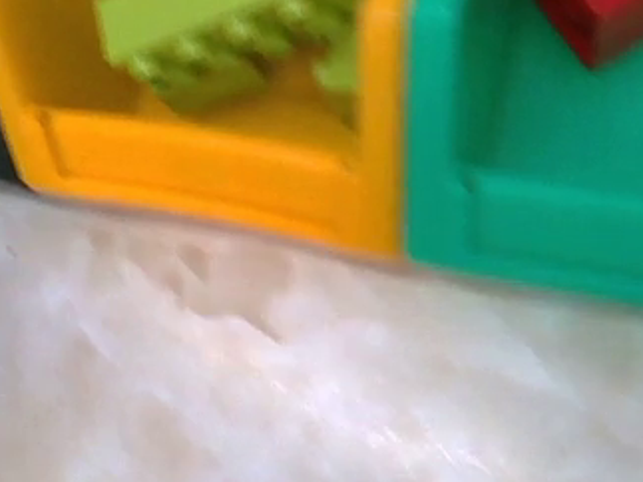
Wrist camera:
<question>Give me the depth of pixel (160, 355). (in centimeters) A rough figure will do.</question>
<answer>It's about 25 cm away.</answer>
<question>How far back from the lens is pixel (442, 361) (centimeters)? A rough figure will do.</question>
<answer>The depth is 22 cm.</answer>
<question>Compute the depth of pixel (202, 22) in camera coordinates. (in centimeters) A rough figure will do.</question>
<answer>It's 20 cm away.</answer>
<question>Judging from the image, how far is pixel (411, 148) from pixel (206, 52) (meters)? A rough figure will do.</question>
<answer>Estimated: 0.07 m.</answer>
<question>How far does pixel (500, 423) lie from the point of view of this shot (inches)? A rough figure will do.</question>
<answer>Depth: 8 in.</answer>
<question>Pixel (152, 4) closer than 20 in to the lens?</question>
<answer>yes</answer>
